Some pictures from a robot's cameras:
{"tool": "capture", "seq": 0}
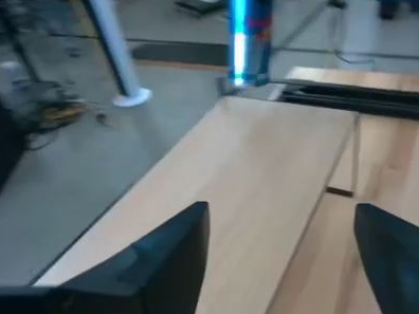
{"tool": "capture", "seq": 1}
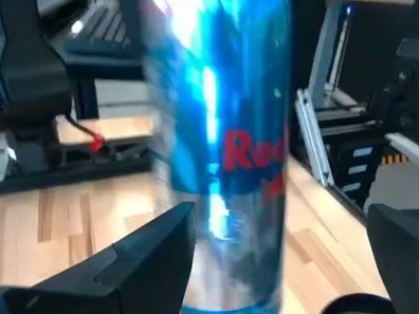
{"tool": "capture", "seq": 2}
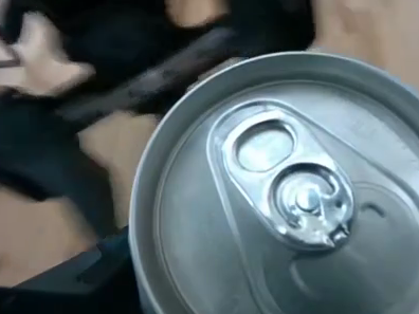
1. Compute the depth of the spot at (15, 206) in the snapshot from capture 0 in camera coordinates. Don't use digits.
seven feet
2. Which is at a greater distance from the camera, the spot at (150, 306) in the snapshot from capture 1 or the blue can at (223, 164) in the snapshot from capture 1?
the blue can at (223, 164) in the snapshot from capture 1
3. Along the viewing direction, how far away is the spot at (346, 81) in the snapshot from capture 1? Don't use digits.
nine feet
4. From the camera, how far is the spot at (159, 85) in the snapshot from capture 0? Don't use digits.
ten feet
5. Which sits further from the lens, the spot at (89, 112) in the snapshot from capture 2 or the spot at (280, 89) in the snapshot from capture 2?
the spot at (89, 112) in the snapshot from capture 2
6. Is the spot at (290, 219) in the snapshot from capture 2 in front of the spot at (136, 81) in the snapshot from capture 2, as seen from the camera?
yes
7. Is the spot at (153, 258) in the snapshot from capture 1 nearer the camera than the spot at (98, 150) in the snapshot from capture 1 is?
yes
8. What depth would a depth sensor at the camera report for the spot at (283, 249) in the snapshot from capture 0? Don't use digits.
one foot
